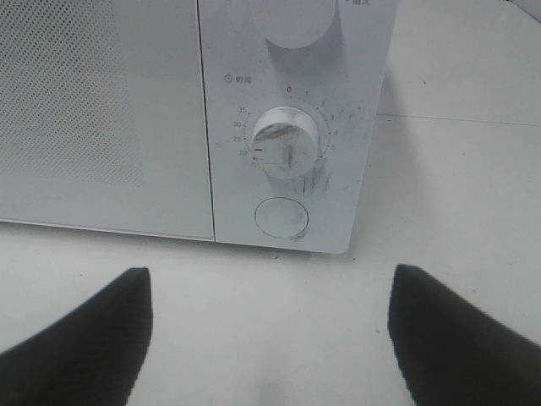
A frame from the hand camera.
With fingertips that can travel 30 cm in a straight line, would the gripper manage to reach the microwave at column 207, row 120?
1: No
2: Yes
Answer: 2
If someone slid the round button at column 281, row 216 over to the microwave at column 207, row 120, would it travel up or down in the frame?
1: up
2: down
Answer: 1
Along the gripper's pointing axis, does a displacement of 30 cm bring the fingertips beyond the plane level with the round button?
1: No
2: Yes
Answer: 2
